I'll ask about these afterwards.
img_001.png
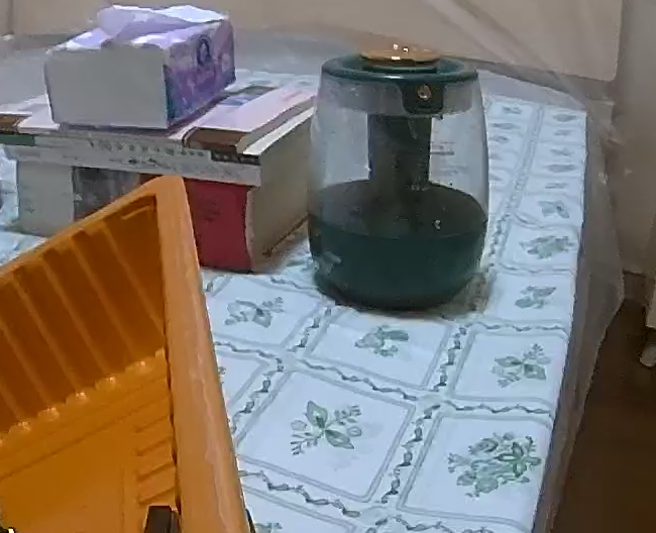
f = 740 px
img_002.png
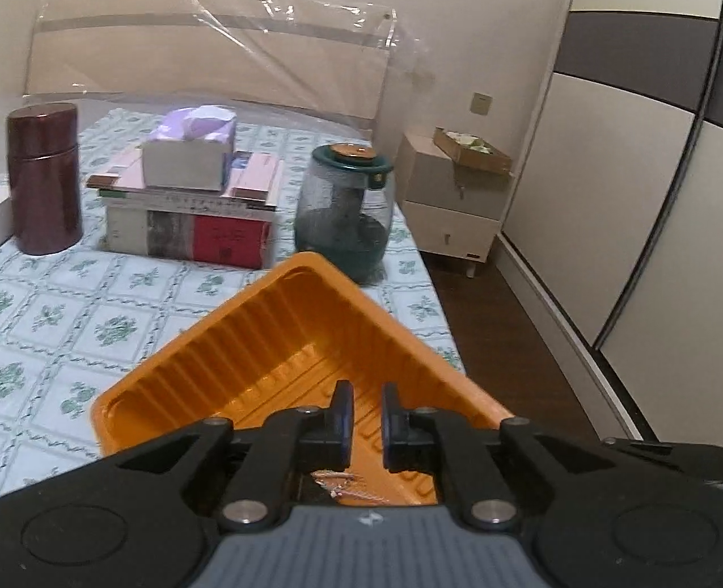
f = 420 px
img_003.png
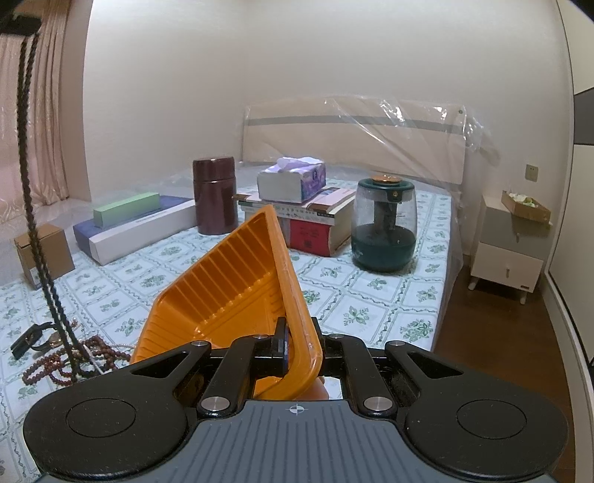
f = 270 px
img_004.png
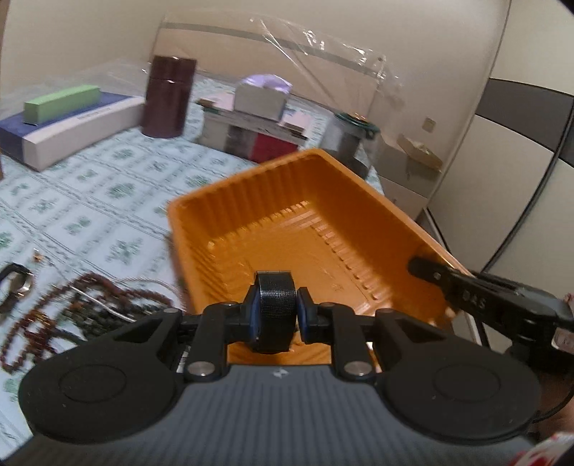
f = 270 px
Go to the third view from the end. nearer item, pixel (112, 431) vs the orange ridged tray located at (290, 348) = pixel (112, 431)
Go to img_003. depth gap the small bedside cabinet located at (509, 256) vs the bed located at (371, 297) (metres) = 0.682
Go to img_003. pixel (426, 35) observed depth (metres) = 1.114
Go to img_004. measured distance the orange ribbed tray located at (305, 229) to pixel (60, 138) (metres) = 0.450
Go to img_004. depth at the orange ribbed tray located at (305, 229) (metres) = 0.323
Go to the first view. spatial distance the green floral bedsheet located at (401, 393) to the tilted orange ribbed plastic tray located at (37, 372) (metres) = 0.192
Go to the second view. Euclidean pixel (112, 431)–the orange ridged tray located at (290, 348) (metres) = 0.151
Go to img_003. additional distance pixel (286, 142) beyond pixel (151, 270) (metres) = 1.292
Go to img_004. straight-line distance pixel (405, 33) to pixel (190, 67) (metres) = 1.507
